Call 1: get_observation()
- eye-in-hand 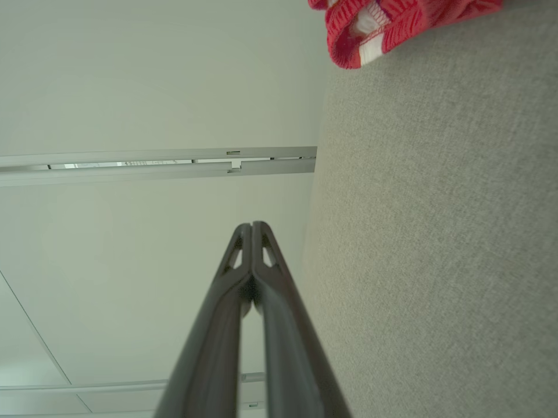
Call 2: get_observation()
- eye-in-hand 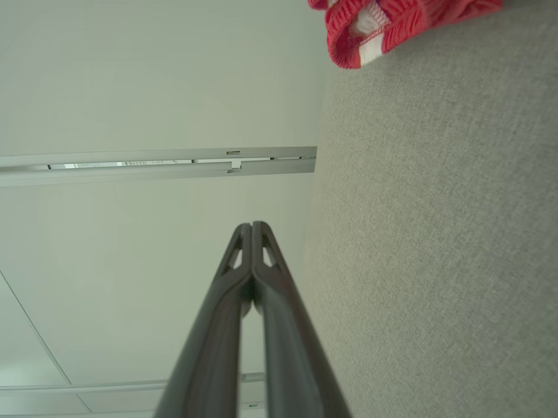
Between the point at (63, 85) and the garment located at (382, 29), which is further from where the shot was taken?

The point at (63, 85)

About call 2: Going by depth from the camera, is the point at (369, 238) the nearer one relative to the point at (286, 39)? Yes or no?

Yes

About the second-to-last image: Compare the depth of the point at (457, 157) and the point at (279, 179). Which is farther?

The point at (279, 179)

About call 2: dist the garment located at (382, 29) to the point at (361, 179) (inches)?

About 5.0 in

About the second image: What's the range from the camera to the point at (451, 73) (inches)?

About 6.7 in

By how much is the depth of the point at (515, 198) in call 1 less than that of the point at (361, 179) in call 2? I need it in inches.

5.5 in

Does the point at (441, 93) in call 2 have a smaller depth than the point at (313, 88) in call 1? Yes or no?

Yes

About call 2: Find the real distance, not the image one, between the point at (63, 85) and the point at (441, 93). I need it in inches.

About 28.5 in

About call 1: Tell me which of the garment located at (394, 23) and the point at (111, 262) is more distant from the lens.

The point at (111, 262)

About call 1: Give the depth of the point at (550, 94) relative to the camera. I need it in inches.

About 4.9 in

